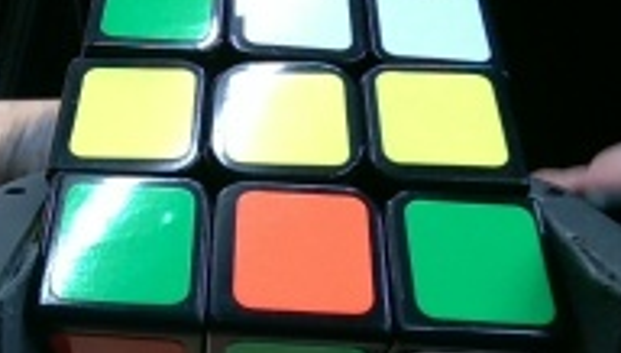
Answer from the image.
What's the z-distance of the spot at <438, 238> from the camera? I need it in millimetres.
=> ~85 millimetres
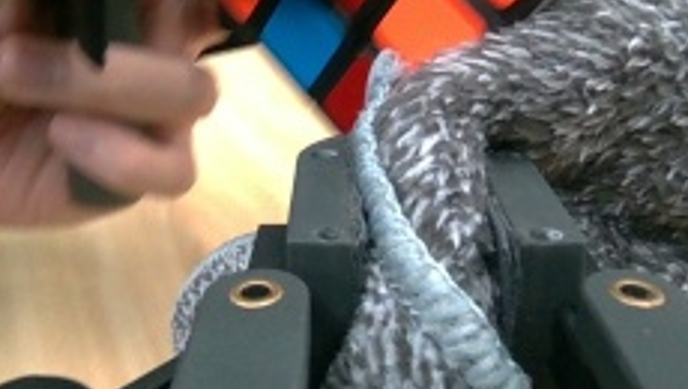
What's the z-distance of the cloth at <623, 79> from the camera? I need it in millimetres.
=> ~88 millimetres
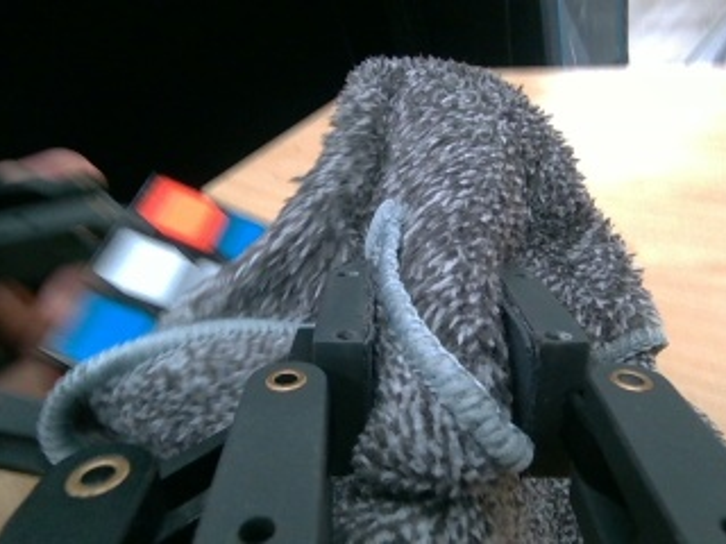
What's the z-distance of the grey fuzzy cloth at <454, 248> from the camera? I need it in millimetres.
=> ~85 millimetres
